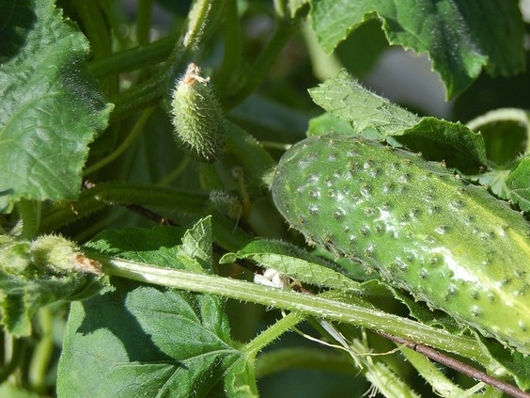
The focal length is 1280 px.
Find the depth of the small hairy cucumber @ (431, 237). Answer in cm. 37.0
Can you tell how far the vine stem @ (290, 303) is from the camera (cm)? 38.4
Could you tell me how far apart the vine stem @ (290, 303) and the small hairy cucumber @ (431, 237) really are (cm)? 4.9
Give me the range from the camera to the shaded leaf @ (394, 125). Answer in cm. 40.4
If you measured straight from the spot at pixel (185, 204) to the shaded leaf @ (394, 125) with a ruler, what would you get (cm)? 8.2
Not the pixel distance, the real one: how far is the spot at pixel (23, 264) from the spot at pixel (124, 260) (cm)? 3.5
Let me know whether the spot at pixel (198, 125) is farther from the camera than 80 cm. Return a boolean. False
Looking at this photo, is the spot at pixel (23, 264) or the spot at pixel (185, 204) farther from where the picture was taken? spot at pixel (185, 204)
